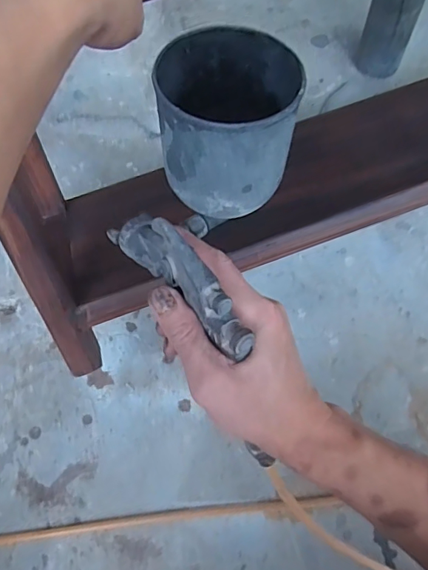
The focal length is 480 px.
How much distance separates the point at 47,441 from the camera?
59.7cm

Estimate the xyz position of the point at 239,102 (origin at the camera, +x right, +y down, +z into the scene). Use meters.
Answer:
(0.016, -0.115, 0.303)

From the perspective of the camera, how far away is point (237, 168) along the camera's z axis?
25.6cm

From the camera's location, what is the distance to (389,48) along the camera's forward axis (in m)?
0.69

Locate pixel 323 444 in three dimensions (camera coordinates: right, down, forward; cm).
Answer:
(6.6, 9.6, 29.0)

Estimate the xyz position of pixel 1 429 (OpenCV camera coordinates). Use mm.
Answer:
(-264, 179, 604)

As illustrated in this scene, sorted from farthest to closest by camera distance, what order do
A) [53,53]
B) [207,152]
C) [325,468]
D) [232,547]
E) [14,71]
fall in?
1. [232,547]
2. [325,468]
3. [207,152]
4. [53,53]
5. [14,71]

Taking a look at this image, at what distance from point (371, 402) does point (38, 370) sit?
42.4 centimetres

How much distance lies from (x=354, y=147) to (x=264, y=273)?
7.78 inches

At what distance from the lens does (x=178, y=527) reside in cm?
56.3

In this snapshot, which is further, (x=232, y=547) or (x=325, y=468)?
(x=232, y=547)

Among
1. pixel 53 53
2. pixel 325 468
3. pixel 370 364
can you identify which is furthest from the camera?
pixel 370 364

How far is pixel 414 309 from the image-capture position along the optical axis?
24.78 inches

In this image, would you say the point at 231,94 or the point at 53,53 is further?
the point at 231,94

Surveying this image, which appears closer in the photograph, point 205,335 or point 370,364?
point 205,335

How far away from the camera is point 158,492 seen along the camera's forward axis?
1.898 feet

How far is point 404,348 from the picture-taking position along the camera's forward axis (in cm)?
61.2

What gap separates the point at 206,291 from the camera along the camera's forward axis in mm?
275

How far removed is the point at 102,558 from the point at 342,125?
58.8 centimetres

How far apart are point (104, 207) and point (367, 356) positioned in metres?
0.38

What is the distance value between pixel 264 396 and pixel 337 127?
425 mm

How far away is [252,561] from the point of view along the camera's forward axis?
21.46 inches

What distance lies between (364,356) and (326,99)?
398 mm
